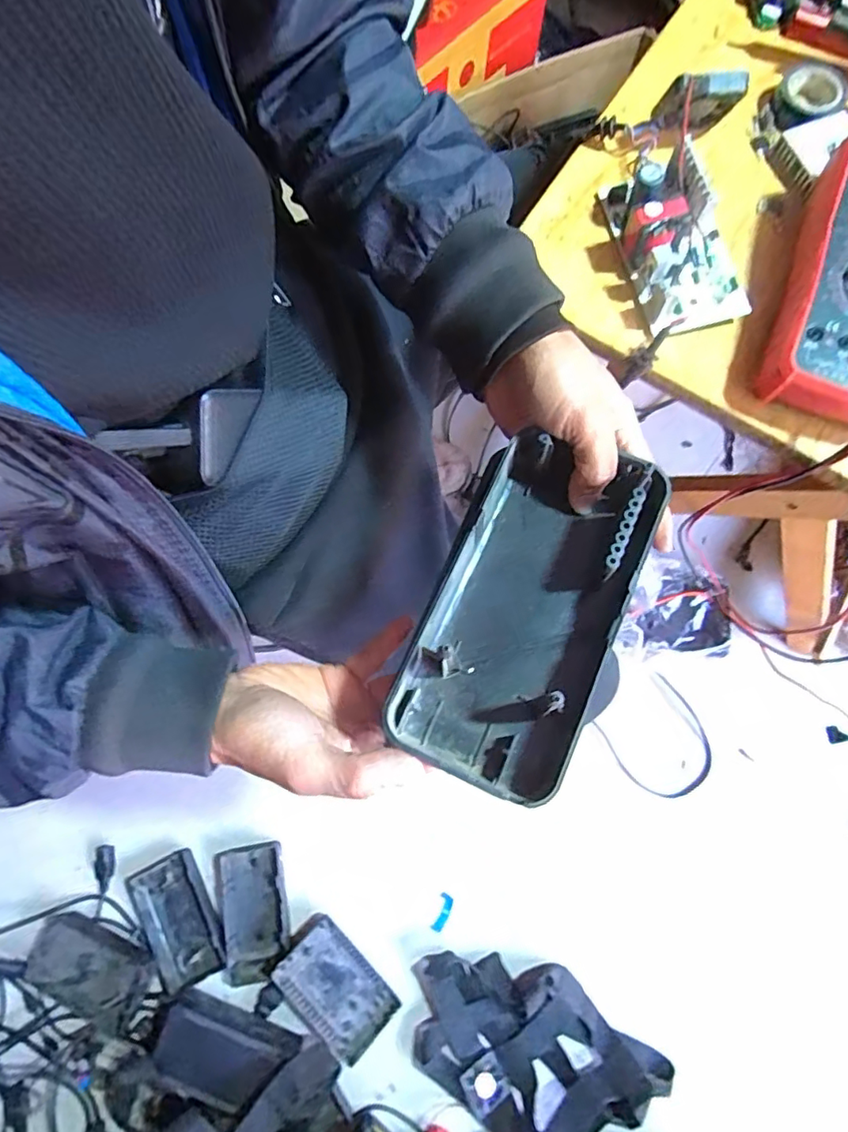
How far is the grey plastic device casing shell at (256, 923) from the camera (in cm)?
77.6
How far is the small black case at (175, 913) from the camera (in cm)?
78.0
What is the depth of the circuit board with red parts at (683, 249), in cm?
38.0
